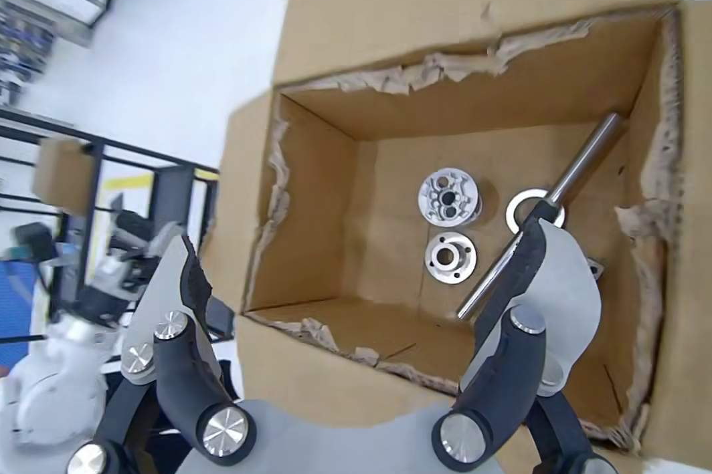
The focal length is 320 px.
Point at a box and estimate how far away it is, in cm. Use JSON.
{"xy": [62, 170], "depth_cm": 94.2}
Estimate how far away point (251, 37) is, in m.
1.800
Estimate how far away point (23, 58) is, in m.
3.734
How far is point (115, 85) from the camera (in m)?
3.001
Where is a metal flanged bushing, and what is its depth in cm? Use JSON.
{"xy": [449, 255], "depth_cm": 35.8}
